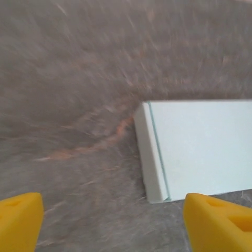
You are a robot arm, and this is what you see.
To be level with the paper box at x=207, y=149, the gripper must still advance 116 millimeters.
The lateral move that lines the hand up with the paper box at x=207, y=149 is 99 millimeters to the right.
